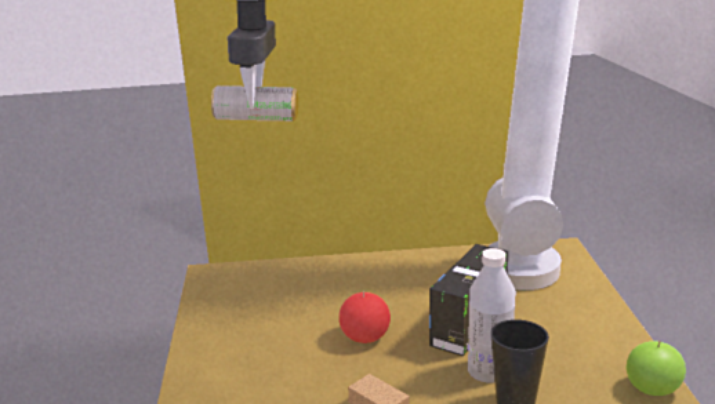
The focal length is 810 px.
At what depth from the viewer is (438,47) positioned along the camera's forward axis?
178.2cm

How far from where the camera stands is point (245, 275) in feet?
4.923

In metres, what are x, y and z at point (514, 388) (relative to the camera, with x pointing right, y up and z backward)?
(0.209, -0.249, -1.092)

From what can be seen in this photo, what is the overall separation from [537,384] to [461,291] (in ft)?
0.595

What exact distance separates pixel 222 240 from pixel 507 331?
95.9cm

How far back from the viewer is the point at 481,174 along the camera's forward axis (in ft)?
6.272

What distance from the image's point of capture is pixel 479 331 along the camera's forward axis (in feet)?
3.785

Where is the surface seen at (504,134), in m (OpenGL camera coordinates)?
(0.333, 0.153, -1.876)

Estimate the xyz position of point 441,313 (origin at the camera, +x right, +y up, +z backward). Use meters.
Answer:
(0.126, -0.169, -1.233)

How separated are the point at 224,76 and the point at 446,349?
2.735 ft

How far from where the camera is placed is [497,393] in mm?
1121

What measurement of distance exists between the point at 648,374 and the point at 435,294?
12.21 inches

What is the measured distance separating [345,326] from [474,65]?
2.575 feet

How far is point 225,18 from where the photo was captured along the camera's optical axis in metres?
1.717

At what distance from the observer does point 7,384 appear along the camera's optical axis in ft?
8.371

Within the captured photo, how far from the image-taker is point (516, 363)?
1070 millimetres

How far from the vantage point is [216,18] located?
67.51 inches

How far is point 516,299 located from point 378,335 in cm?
27.2
